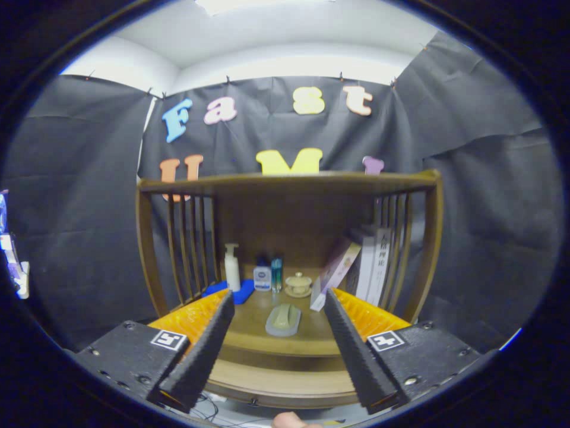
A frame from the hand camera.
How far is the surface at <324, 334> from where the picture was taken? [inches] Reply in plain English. 13.6 in from the camera.
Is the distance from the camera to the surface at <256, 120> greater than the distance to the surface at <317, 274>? Yes
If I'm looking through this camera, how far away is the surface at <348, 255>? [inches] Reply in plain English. The camera is 17.1 in from the surface at <348, 255>.
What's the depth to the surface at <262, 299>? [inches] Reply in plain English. 21.2 in.
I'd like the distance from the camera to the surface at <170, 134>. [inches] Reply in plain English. I'd estimate 38.4 in.
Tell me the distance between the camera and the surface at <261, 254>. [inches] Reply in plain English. Looks like 24.7 in.
